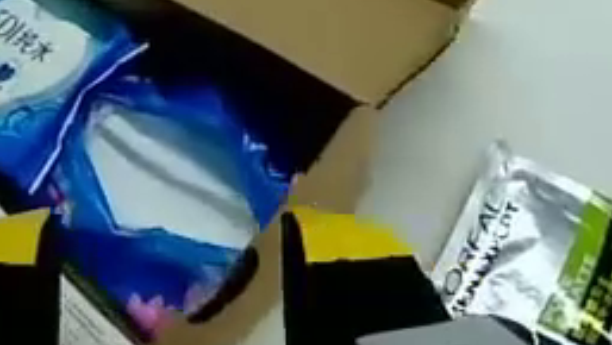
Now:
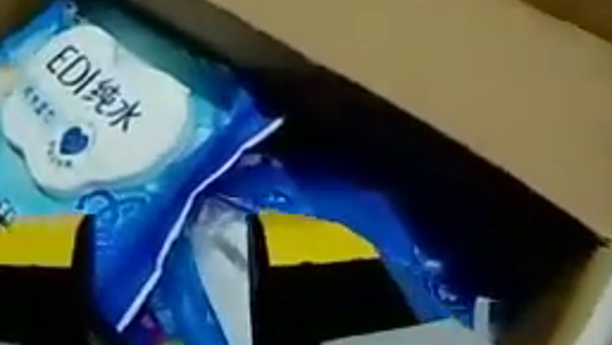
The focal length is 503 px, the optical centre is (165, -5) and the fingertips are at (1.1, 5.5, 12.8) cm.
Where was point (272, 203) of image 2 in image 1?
[149, 109]
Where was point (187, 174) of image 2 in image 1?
[81, 84]
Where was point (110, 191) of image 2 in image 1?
[30, 105]
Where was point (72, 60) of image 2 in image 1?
[4, 19]
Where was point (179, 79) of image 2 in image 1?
[82, 26]
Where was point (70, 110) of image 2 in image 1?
[1, 53]
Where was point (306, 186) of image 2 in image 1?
[165, 91]
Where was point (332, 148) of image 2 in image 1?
[185, 66]
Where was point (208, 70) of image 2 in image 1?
[101, 17]
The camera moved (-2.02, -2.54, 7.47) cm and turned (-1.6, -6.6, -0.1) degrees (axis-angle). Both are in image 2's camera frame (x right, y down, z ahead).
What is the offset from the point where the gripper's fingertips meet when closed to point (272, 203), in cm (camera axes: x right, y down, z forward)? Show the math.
Match in image 1: (149, 109)
Lens distortion: too large to triangulate
Depth by eye ≈ 14.9 cm
Right of the camera ≈ 3.4 cm
Down from the camera ≈ 6.7 cm
Offset = (right, down, depth) - fingertips = (3.4, 6.7, 14.9) - (1.1, 5.5, 12.8) = (2.3, 1.2, 2.1) cm
Between the fingers? no
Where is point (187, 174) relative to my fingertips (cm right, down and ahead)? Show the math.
Match in image 1: (81, 84)
Lens distortion: small
Corrected for the turn = (81, 84) rotated by (1.6, 6.6, 0.1) degrees = (140, 68)
Disparity in y = 68 - 174 = -106 px
Pixels from centre = 68 - (-5) = 73 px
Depth = (focal length × move down - pixels from centre × move ahead) / disparity = (503 × (-2.54) - 73 × 7.47) / (-106) = (-1277.62 - 545.31) / (-106) = -1822.93 / (-106) = 17.2 cm
Right of the camera ≈ 0.8 cm
Down from the camera ≈ 6.4 cm
Offset = (right, down, depth) - fingertips = (0.8, 6.4, 17.2) - (1.1, 5.5, 12.8) = (-0.3, 0.9, 4.4) cm
Between the fingers? no
